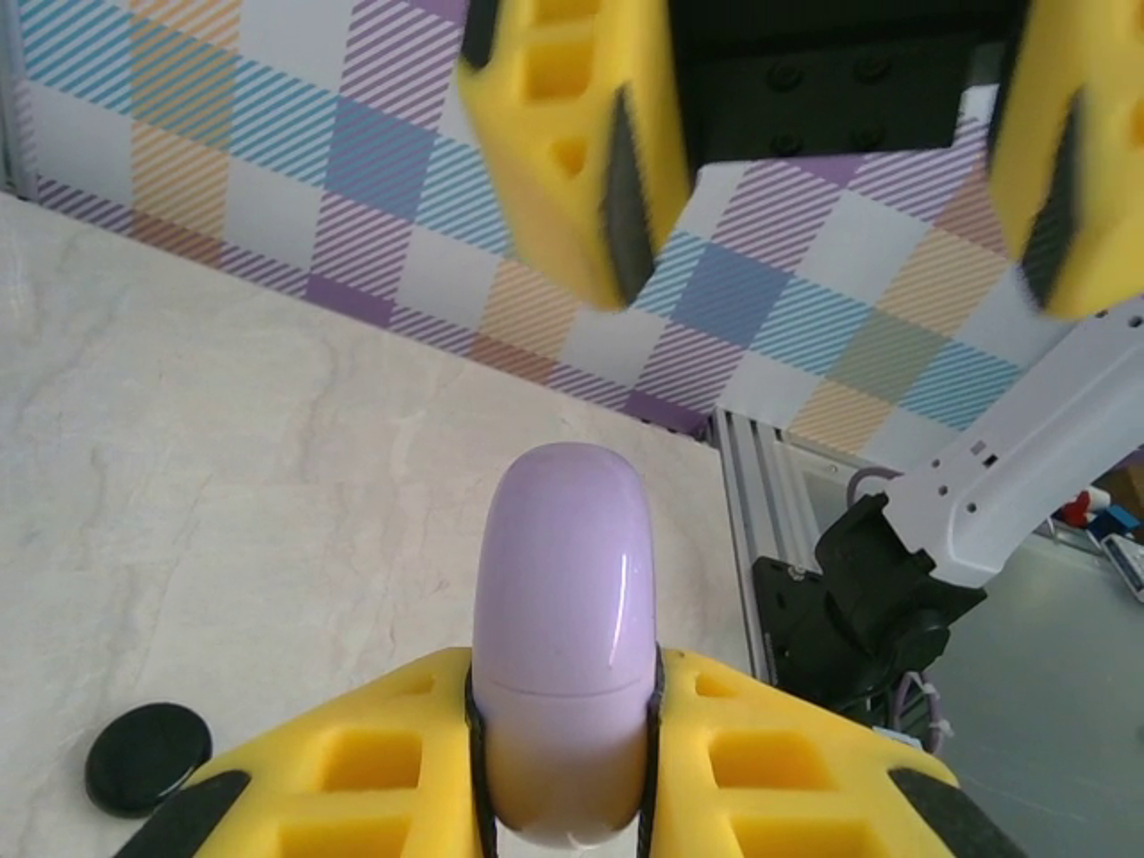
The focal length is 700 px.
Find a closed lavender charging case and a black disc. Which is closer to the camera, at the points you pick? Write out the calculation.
Closed lavender charging case: pixel (567, 592), depth ≈ 6.9 cm
Black disc: pixel (149, 757), depth ≈ 30.7 cm
Comparison: 6.9 < 30.7
Closer to the camera: closed lavender charging case
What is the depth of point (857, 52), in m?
0.130
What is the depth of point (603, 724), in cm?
6.8
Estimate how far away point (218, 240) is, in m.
0.690
